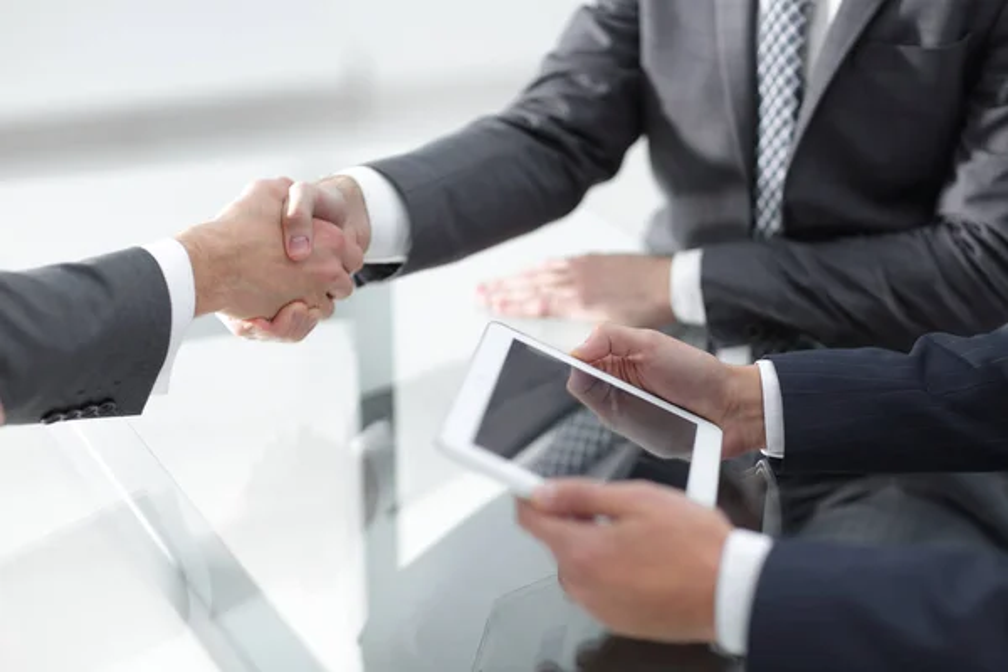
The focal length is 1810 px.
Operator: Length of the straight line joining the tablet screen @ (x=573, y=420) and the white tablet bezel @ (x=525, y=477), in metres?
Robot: 0.138 metres.
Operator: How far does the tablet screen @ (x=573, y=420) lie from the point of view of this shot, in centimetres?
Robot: 135.9 centimetres.
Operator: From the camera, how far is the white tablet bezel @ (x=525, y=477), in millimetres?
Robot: 1230 millimetres.
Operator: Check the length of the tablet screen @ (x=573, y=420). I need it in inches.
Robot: 6.2 inches.
